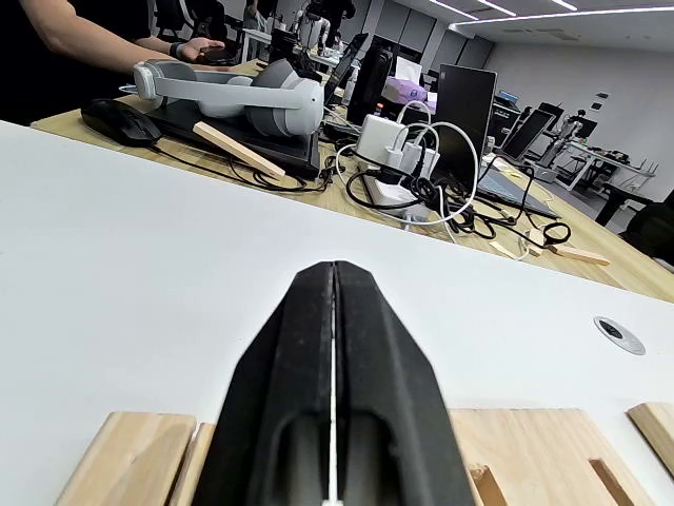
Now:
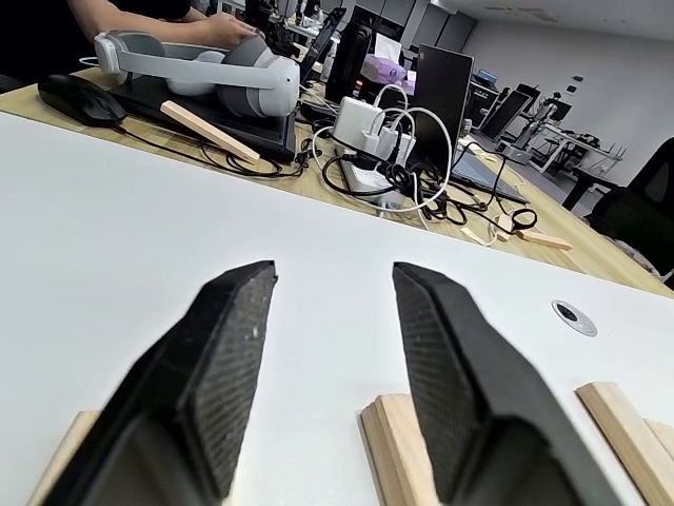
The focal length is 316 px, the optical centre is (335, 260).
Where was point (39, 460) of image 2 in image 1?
[66, 463]
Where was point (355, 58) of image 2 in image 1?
[376, 82]
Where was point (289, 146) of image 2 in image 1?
[313, 162]
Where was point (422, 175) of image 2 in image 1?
[447, 190]
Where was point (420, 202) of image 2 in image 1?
[446, 216]
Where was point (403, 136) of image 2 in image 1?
[427, 151]
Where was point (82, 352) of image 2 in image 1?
[114, 356]
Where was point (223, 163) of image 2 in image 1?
[251, 180]
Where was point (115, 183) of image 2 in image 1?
[150, 197]
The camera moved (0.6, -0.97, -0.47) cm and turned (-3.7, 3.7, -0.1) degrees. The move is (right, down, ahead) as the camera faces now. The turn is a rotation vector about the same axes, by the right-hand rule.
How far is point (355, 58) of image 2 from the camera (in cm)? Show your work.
Match in image 1: (376, 82)
Lens distortion: small
Corrected for the turn = (376, 82) rotated by (3.7, -3.7, 0.1) degrees = (357, 55)
Shift in y = 55 − 58 = -3 px, too small to triangulate
Depth ≈ 94.4 cm
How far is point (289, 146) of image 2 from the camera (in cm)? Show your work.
Match in image 1: (313, 162)
Lens distortion: small
Corrected for the turn = (313, 162) rotated by (3.7, -3.7, 0.1) degrees = (292, 138)
Shift in y = 138 − 146 = -8 px, too small to triangulate
Depth ≈ 48.4 cm
